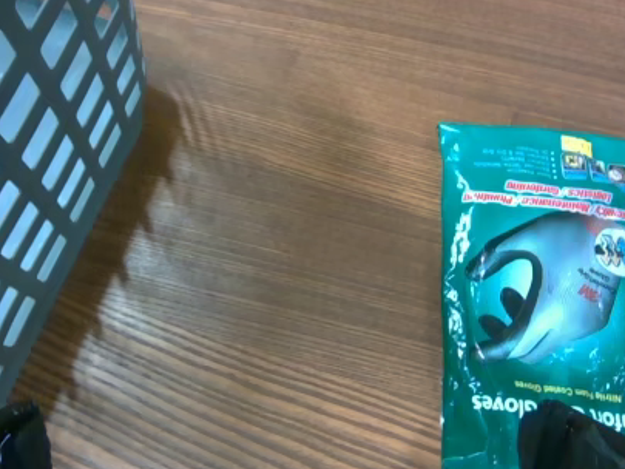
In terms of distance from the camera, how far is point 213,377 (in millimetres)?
295

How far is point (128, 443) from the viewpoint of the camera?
0.279 metres

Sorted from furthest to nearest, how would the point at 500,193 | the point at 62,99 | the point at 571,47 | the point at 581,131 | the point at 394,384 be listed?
1. the point at 571,47
2. the point at 581,131
3. the point at 500,193
4. the point at 394,384
5. the point at 62,99

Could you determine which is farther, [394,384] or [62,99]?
[394,384]

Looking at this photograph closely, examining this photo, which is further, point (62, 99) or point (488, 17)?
point (488, 17)

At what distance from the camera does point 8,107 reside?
184 millimetres

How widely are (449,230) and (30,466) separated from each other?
277mm

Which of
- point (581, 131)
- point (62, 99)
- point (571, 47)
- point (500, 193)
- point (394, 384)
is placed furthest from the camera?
point (571, 47)

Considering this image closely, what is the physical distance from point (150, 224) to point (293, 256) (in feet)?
0.320

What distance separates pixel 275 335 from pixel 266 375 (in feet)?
0.081

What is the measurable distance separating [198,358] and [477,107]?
0.869ft

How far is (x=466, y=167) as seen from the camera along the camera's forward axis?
0.335 m

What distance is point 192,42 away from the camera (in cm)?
38.4

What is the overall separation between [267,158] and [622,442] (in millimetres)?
298

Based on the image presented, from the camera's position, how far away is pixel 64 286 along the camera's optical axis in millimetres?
309

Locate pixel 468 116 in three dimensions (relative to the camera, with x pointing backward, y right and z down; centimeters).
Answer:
(-37.1, 11.3, -8.6)

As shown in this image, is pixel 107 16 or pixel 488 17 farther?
pixel 488 17

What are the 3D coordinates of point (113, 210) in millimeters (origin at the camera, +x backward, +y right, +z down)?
(-330, -134, -16)

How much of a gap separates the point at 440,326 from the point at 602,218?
0.125 meters

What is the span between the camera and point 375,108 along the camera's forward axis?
370 millimetres

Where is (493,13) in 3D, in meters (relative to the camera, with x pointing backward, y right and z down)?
(-0.408, 0.143, -0.176)

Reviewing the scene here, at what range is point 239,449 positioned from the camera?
28.2cm

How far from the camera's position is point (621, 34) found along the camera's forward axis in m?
0.406
